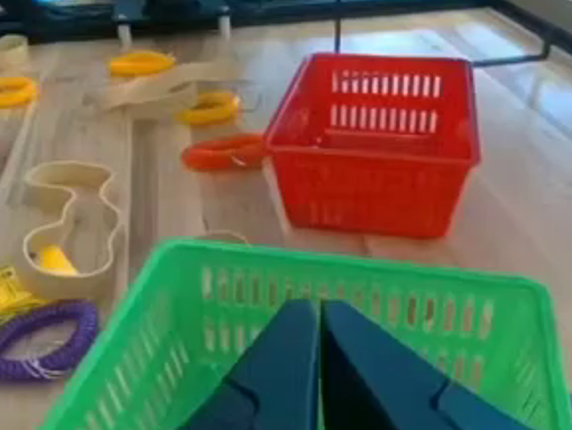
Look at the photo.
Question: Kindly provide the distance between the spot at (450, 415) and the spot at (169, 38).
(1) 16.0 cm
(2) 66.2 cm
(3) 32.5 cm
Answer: 2

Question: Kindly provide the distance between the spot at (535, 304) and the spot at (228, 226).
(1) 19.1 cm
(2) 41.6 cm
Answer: 1

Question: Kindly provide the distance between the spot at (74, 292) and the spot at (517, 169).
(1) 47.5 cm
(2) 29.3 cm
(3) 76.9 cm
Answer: 2

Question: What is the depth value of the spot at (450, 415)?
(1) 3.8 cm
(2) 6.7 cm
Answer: 2

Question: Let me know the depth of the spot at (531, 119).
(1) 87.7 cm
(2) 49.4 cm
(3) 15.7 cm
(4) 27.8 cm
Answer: 2

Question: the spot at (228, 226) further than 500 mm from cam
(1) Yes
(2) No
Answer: 2

